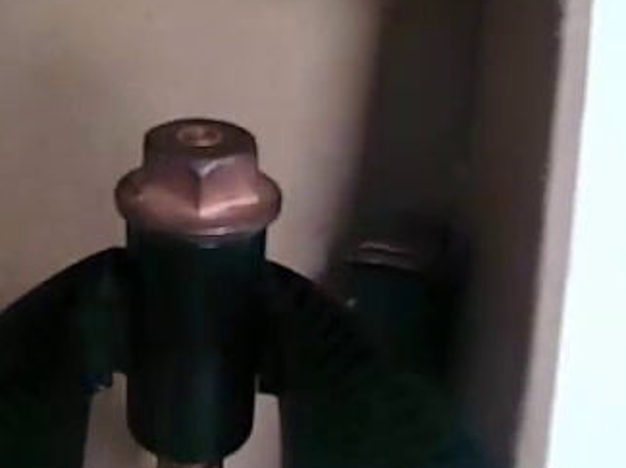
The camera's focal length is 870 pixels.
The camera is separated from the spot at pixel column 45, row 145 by 18.1 centimetres.
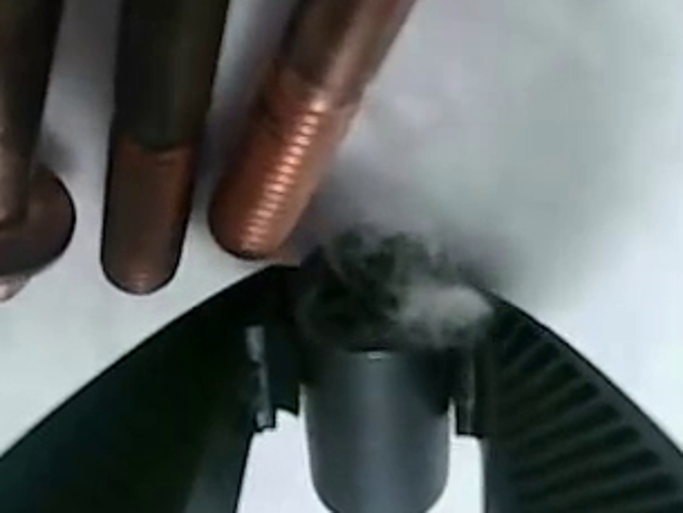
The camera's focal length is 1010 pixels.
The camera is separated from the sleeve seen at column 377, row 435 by 13.0 centimetres.
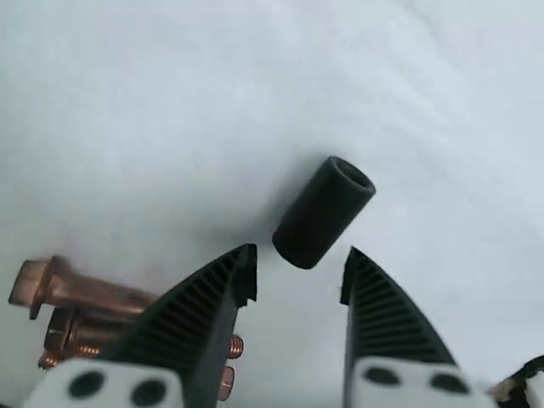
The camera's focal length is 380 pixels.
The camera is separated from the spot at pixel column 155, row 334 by 9.0 centimetres.
